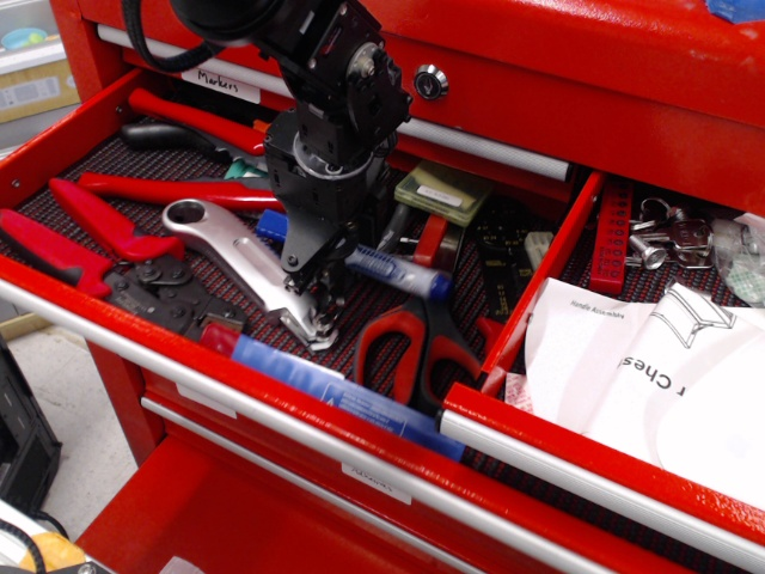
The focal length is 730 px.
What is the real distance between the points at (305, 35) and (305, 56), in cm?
0.8
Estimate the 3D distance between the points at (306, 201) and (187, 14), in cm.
15.6
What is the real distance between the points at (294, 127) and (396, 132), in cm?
5.3
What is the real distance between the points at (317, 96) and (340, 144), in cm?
2.3
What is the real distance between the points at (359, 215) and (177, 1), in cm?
17.4
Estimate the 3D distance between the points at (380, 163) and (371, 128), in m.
0.085
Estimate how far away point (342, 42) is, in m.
0.272
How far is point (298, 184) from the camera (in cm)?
36.7
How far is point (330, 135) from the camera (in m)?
0.324
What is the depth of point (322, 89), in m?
0.281
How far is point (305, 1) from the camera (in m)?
0.250
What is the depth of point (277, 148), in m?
0.353
